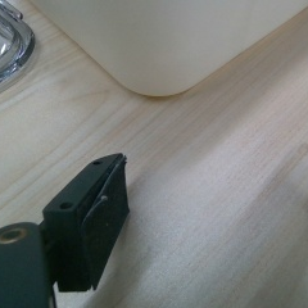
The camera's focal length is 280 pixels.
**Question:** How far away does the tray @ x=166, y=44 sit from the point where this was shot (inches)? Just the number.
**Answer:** 4.1

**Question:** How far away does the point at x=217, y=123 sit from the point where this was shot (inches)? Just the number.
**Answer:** 4.8

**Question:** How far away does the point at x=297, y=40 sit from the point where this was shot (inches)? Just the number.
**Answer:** 5.7

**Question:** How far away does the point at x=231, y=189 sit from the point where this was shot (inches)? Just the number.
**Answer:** 4.2

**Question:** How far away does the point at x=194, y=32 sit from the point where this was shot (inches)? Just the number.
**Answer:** 4.2

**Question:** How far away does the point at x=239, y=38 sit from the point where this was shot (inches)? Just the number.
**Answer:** 5.0

